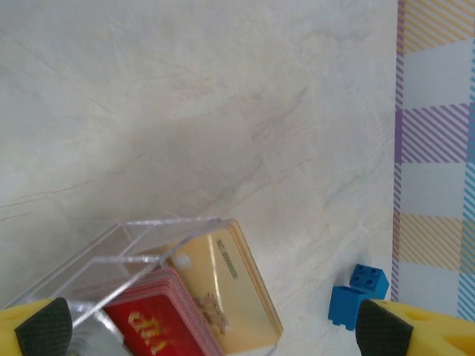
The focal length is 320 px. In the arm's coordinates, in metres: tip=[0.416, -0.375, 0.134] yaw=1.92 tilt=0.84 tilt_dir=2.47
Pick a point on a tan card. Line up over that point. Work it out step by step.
Tan card: at (241, 287)
Spot straight below the gripper: (72, 254)
Gap right in the image ≈ 0.059 m
Gap up in the image ≈ -0.016 m
Image right, in the arm's axes = (cos(yaw), sin(yaw)) = (cos(1.92), sin(1.92)) = (-0.342, 0.940)
Image up, in the arm's axes = (-sin(yaw), cos(yaw)) = (-0.940, -0.342)
Move = gap right × image right + gap up × image up = 0.059 × (-0.342, 0.940) + (-0.016) × (-0.940, -0.342) = (-0.005, 0.061) m
Target = tip + move = (0.416, -0.375) + (-0.005, 0.061) = (0.411, -0.314) m
Length of the move = √((-0.005)² + 0.061²) = 0.061 m
Lined up before the move (within 0.02 m)? 0.061 ≥ 0.02, so no
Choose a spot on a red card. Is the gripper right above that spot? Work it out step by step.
Red card: at (169, 324)
Spot straight below the gripper: (72, 254)
Gap right in the image ≈ 0.023 m
Gap up in the image ≈ -0.028 m
Image right, in the arm's axes = (cos(yaw), sin(yaw)) = (cos(1.92), sin(1.92)) = (-0.342, 0.940)
Image up, in the arm's axes = (-sin(yaw), cos(yaw)) = (-0.940, -0.342)
Move = gap right × image right + gap up × image up = 0.023 × (-0.342, 0.940) + (-0.028) × (-0.940, -0.342) = (0.018, 0.031) m
Target = tip + move = (0.416, -0.375) + (0.018, 0.031) = (0.434, -0.344) m
Length of the move = √(0.018² + 0.031²) = 0.036 m
Lined up (within 0.02 m)? 0.036 ≥ 0.02, so no
